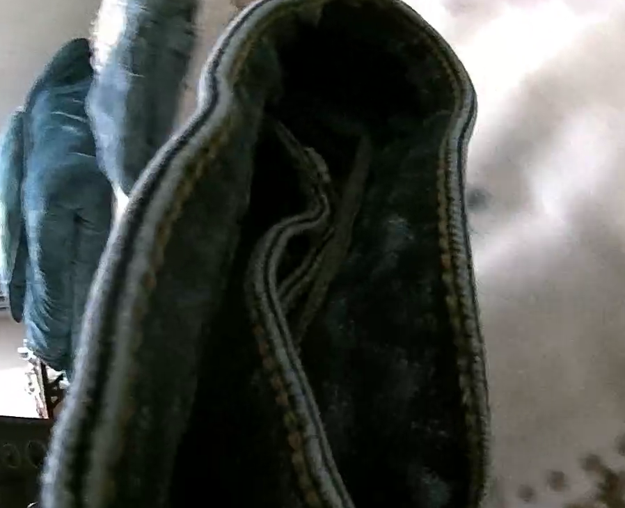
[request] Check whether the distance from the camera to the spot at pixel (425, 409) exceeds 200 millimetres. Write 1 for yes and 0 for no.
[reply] 0
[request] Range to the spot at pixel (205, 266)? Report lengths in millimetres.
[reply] 66 millimetres
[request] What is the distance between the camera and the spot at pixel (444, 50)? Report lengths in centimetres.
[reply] 9.5 centimetres
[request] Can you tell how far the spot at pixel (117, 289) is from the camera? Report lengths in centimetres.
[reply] 5.5 centimetres
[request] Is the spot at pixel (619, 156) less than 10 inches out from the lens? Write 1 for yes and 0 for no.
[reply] 1
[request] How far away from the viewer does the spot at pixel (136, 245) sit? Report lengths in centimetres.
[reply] 5.7 centimetres
